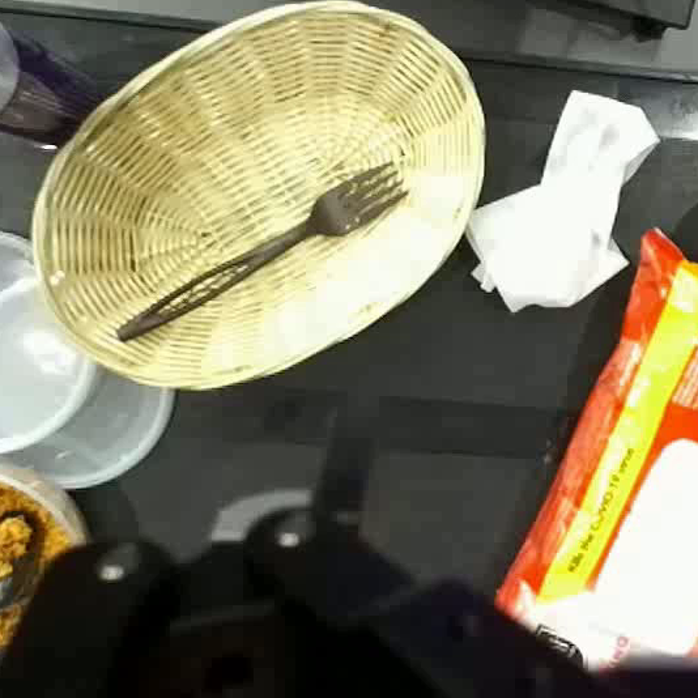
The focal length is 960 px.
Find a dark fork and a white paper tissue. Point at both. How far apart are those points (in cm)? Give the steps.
Dark fork: pixel (353, 204), depth ≈ 52.2 cm
White paper tissue: pixel (540, 237), depth ≈ 52.0 cm
Gap in the image plane ≈ 10.3 cm
Depth gap = 52.2 - 52.0 = 0.2 cm
Distance = √(gap in the image plane² + depth gap²) = √(10.3² + 0.2²) = 10.3 cm
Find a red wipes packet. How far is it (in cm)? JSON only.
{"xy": [662, 540], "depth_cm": 51.0}
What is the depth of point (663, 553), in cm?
51.1
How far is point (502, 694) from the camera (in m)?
0.082
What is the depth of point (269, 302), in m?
0.516
